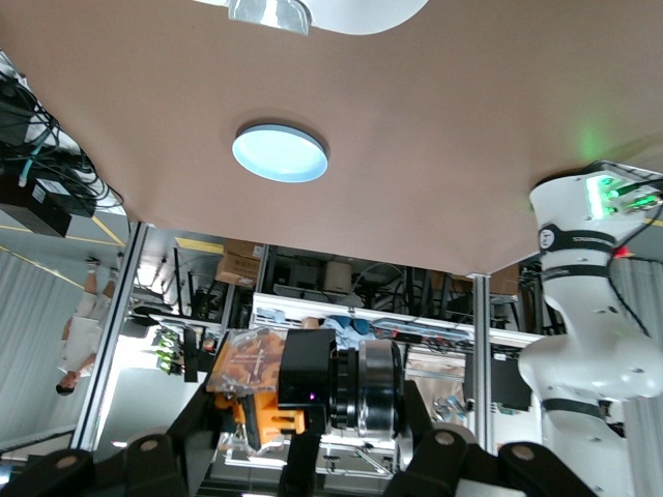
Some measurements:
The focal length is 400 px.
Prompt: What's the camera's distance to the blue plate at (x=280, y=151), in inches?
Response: Approximately 31.1 in

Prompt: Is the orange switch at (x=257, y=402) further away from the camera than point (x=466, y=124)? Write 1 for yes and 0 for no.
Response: 0

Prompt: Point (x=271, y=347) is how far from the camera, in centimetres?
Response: Approximately 14.9 cm

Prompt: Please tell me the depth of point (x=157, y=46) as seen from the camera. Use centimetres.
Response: Approximately 56.4 cm

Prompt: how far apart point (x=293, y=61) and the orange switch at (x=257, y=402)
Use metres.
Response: Approximately 0.539 m

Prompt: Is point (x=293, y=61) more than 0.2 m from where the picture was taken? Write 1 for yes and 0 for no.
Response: 1

